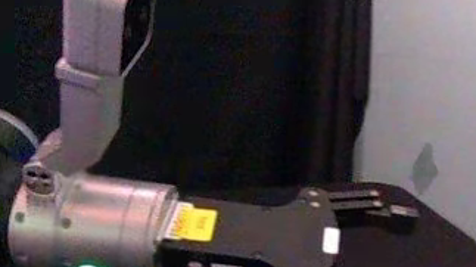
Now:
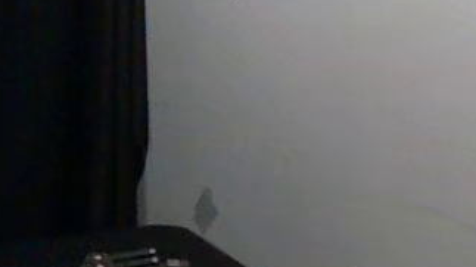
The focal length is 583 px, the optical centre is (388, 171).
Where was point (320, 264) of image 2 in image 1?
out of view
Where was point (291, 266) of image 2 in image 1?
out of view
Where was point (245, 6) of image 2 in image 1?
out of view
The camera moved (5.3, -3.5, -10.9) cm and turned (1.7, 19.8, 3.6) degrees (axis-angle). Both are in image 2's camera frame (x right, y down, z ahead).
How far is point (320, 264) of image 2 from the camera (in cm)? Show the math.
Same point in image 1: out of view, so can't triangulate
Estimated depth ≈ 70.8 cm
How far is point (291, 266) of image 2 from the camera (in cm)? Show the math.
Same point in image 1: out of view, so can't triangulate
Estimated depth ≈ 75.0 cm
